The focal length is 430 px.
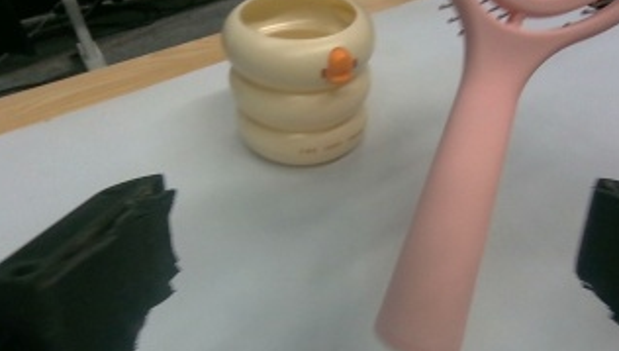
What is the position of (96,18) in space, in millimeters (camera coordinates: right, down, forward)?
(-919, -681, 1902)

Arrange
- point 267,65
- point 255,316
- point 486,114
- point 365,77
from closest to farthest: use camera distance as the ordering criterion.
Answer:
point 486,114 < point 255,316 < point 267,65 < point 365,77

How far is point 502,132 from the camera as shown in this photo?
0.14m

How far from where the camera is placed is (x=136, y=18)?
190.9 cm

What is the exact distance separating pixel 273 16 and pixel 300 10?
21mm

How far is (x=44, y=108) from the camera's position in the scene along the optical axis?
414 millimetres

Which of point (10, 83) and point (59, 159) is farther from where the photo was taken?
point (10, 83)

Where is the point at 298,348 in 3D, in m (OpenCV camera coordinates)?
(-0.005, 0.090, 0.223)

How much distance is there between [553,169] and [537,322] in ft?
0.44

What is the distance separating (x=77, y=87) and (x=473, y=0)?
424 millimetres

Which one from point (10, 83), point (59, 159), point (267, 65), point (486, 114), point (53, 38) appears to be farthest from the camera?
point (53, 38)

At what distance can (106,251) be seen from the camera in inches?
2.65

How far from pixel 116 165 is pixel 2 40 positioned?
4.966 ft

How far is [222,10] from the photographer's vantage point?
6.444ft

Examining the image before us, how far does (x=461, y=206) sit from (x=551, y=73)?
1.145ft

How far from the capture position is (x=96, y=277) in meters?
0.07

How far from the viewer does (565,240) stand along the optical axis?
266mm

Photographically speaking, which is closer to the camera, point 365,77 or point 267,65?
point 267,65

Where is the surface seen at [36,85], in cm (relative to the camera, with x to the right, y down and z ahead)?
(-95.0, -31.5, 153.8)

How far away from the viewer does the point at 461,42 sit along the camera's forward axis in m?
0.45

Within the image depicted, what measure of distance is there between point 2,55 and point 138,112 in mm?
1670

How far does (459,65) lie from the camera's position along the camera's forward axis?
421 mm

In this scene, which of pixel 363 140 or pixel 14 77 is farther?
pixel 14 77
